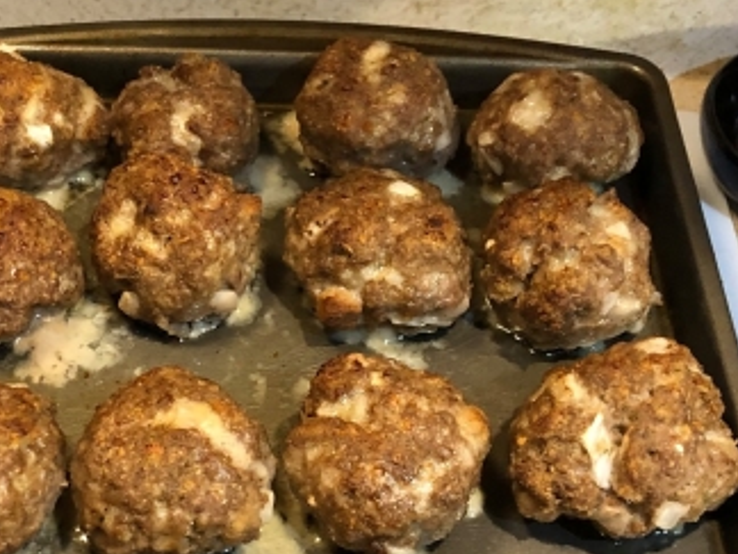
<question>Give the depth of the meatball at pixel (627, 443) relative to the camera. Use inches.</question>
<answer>About 26.2 inches.</answer>
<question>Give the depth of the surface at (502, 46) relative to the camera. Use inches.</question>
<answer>About 30.8 inches.</answer>
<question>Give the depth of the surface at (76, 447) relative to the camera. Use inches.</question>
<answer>About 26.8 inches.</answer>
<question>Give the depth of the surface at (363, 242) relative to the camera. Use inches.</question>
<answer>About 27.8 inches.</answer>
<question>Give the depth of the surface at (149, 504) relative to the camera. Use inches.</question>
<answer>About 25.5 inches.</answer>
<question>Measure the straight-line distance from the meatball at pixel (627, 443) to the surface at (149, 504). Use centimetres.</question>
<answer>Approximately 15.6 centimetres.</answer>
